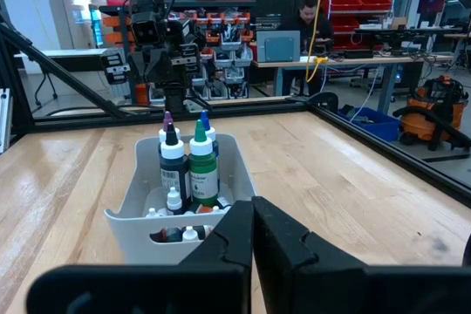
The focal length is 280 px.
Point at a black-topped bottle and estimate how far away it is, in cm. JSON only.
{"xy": [174, 161], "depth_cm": 33.7}
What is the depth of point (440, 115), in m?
2.457
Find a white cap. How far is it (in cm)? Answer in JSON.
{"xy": [174, 200], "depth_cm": 34.2}
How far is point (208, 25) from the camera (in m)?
2.150
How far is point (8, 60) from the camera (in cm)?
60.0
